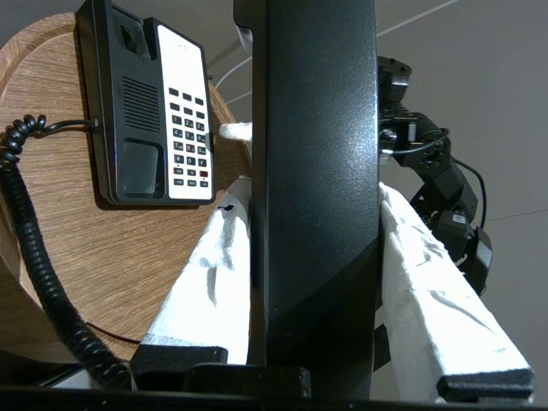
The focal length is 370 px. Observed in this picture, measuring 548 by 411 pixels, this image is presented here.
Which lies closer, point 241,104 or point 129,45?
point 129,45

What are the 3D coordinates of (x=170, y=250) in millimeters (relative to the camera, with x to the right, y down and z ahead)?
(-125, 55, 443)

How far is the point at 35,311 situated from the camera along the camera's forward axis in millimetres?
292

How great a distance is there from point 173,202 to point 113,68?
15.0 centimetres

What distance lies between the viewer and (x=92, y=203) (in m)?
0.368

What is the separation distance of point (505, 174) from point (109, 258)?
2.770 ft

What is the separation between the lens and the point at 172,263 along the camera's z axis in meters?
0.440

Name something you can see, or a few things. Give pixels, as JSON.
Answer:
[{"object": "glossy black phone handset", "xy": [316, 171]}]

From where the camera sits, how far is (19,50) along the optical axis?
13.21 inches

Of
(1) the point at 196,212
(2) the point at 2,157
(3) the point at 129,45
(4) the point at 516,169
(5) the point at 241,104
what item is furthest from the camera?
(5) the point at 241,104

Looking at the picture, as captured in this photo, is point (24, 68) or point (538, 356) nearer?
point (24, 68)

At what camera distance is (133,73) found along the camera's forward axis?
0.381 m

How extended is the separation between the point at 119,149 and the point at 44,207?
0.278ft

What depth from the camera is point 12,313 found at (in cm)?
30.5

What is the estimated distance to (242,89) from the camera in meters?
1.036

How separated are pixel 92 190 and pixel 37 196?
5.4 centimetres

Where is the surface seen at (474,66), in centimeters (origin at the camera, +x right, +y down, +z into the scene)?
(46.2, -32.0, 83.5)

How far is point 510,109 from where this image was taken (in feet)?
2.660
